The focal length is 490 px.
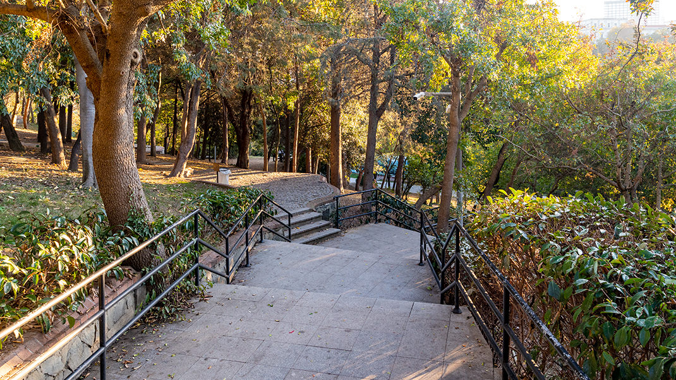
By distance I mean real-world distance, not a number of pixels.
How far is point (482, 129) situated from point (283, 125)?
13.5 metres

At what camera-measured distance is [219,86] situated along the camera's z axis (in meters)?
17.4

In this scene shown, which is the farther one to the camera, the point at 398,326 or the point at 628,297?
the point at 398,326

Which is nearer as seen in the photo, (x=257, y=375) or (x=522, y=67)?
(x=257, y=375)

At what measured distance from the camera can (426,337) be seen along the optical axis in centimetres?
434

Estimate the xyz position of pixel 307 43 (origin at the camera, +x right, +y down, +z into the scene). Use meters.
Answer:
(-1.04, -4.95, 16.45)

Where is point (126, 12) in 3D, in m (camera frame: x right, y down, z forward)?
(-2.02, -1.70, 4.64)

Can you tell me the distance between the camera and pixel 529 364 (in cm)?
283

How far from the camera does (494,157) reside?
2352cm

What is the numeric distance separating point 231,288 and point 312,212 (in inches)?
297

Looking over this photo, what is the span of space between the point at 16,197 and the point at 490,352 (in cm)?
940

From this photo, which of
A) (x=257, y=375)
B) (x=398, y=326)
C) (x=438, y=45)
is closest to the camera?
(x=257, y=375)

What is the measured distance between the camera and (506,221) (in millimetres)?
4031

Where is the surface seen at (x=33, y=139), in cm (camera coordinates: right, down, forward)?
(-1599, -267, 2550)

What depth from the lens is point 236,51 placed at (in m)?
16.5

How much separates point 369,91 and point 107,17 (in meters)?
12.5

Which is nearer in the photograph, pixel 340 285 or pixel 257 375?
pixel 257 375

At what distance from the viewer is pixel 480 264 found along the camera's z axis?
16.1 feet

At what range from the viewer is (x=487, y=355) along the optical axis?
390 centimetres

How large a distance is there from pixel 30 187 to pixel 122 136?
7057 millimetres

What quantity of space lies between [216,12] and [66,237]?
6.97 metres

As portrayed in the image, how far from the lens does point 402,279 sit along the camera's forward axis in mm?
7551

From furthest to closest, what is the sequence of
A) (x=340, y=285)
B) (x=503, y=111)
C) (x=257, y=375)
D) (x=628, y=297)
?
(x=503, y=111), (x=340, y=285), (x=257, y=375), (x=628, y=297)
